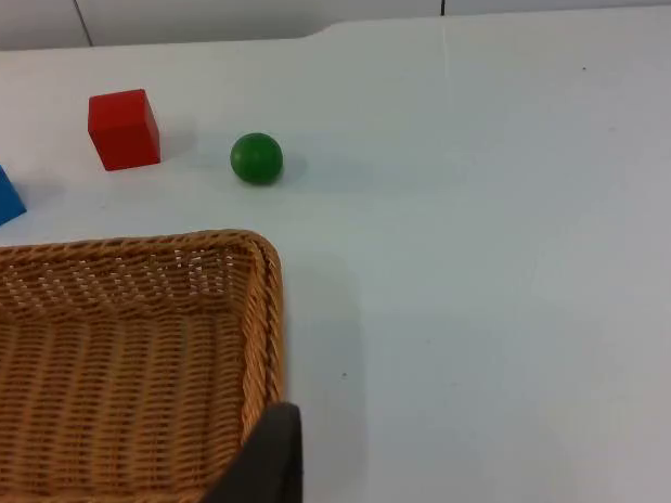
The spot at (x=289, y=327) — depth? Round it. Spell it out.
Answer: forty-seven centimetres
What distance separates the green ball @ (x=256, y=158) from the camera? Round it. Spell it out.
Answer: fifty-five centimetres
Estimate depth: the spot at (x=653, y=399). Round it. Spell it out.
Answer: forty-two centimetres
